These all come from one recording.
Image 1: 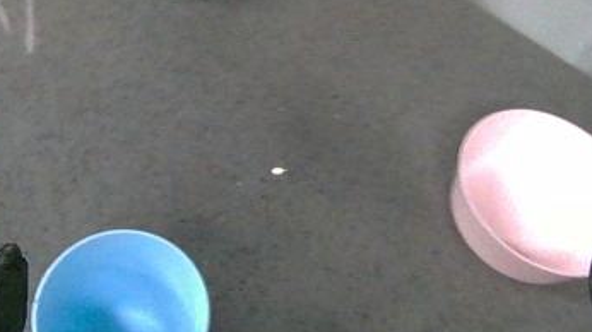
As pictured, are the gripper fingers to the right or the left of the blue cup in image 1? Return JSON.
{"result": "right"}

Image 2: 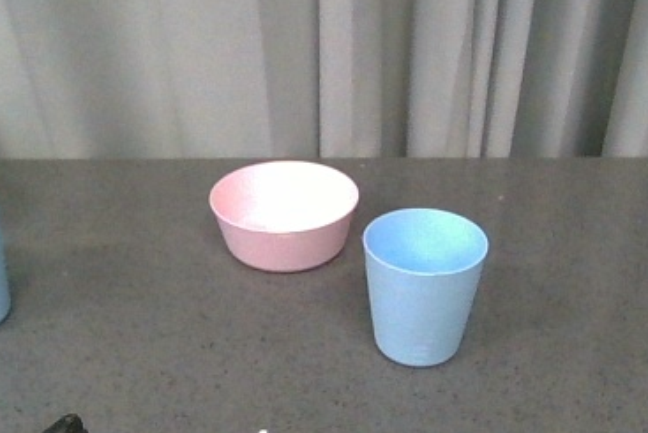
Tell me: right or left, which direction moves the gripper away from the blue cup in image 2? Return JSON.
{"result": "left"}

